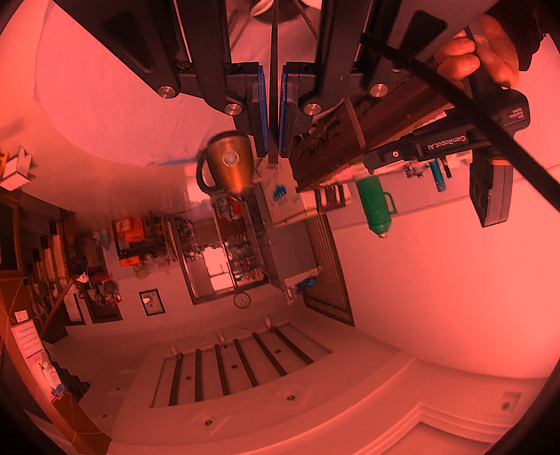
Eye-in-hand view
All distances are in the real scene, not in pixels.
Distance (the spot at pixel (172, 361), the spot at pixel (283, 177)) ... 3.66 m.
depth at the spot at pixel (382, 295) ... 1.95 m.
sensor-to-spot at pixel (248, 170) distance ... 0.71 m.
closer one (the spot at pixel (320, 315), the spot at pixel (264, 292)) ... The spot at pixel (320, 315).
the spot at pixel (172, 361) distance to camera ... 2.81 m.
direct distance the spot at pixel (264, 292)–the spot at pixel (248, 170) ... 4.25 m.
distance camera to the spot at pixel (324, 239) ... 2.81 m.
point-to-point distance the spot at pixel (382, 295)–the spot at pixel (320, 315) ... 1.73 m.
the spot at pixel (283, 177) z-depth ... 2.16 m.
